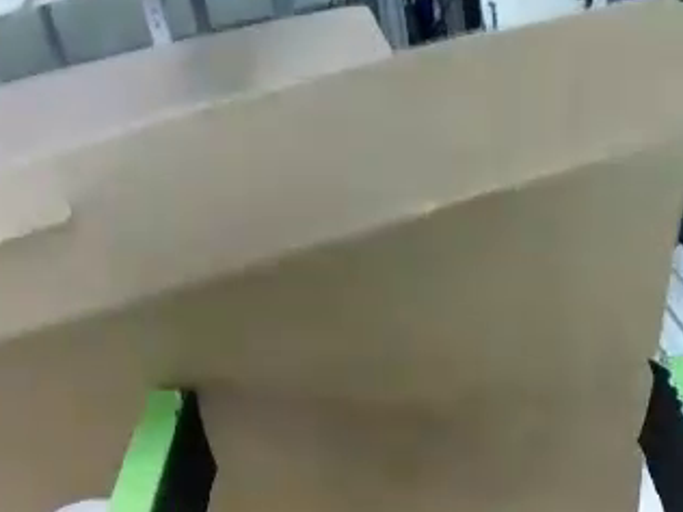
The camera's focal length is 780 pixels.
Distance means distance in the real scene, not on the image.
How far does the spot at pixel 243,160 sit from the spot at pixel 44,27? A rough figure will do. about 108 in
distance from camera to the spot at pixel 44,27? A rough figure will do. about 100 in
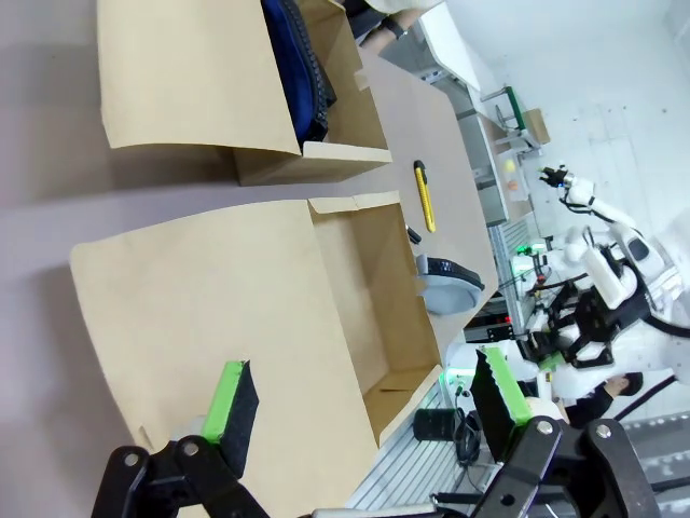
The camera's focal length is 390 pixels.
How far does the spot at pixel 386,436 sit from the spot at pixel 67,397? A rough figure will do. about 12 in
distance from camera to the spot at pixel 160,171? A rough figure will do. about 12 in
